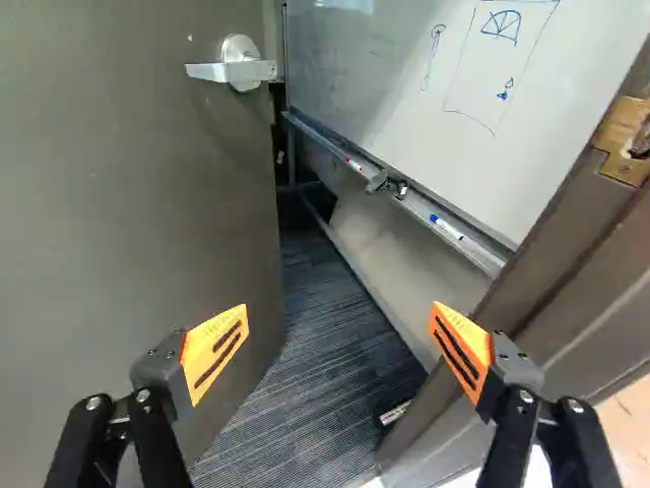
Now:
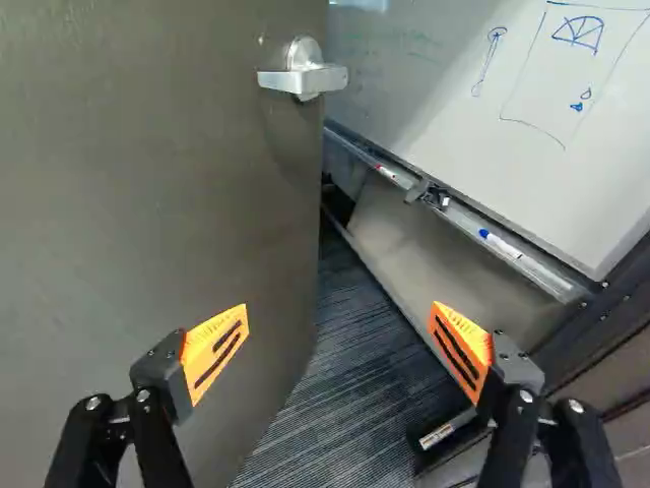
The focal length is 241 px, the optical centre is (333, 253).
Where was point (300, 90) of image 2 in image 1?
[224, 79]
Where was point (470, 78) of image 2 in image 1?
[419, 74]
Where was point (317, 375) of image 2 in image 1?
[290, 360]
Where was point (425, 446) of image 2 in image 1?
[384, 422]
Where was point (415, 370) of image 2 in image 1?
[385, 355]
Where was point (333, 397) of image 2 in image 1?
[305, 379]
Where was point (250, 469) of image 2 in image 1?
[219, 445]
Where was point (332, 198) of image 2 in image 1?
[314, 194]
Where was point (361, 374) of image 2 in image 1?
[333, 358]
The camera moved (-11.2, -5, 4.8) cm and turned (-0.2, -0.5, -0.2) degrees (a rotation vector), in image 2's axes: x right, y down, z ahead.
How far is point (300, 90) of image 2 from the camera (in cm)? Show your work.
Match in image 1: (224, 79)
Lens distortion: small
Without the rotation = (224, 79) rotated by (0.2, 0.5, 0.2) degrees = (227, 78)
Disparity in x = 227 - 300 = -73 px
Pixels from centre = 227 - 333 = -106 px
Depth = (focal length * move right - pixels from centre * move ahead) / disparity = (241 * (-11.2) - (-106) * 4.8) / (-73) = (-2699.2 - (-508.8)) / (-73) = -2190.4 / (-73) = 30.0 cm
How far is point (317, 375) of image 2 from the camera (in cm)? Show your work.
Match in image 1: (290, 360)
Lens distortion: small
Without the rotation = (290, 360) rotated by (0.2, 0.5, 0.2) degrees = (292, 359)
Disparity in x = 292 - 317 = -25 px
Pixels from centre = 292 - 333 = -41 px
Depth = (focal length * move right - pixels from centre * move ahead) / disparity = (241 * (-11.2) - (-41) * 4.8) / (-25) = (-2699.2 - (-196.8)) / (-25) = -2502.4 / (-25) = 100.1 cm
